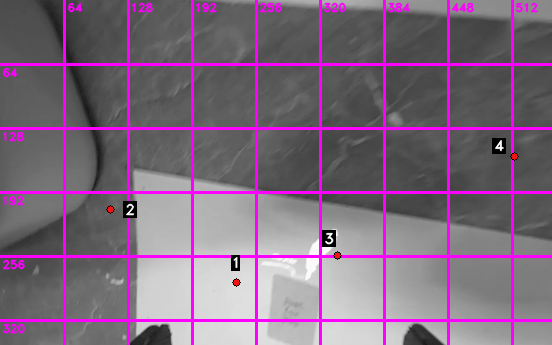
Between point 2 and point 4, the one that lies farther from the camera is point 2.
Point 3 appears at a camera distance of 127 millimeters.
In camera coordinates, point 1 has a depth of 152 millimeters.
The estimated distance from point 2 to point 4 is 224 millimeters.
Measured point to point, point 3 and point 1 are 62 millimeters apart.
